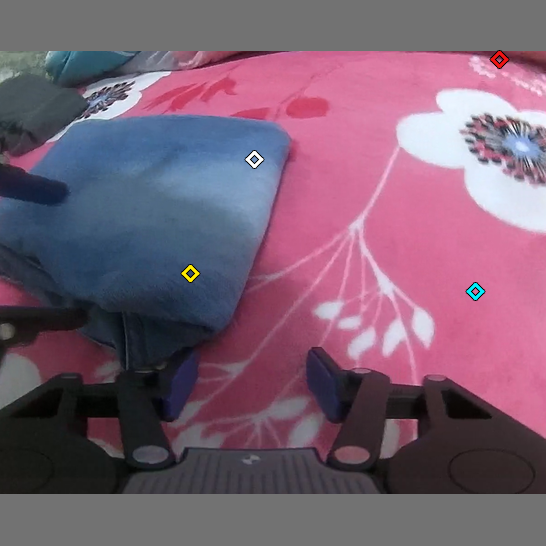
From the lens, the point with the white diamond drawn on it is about twenty-five centimetres away.
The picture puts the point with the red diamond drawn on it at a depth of forty centimetres.
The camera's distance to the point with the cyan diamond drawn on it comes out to nineteen centimetres.
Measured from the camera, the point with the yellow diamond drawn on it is seventeen centimetres away.
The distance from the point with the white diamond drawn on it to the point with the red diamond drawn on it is fifty-one centimetres.
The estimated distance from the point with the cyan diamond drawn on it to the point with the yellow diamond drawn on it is seventeen centimetres.
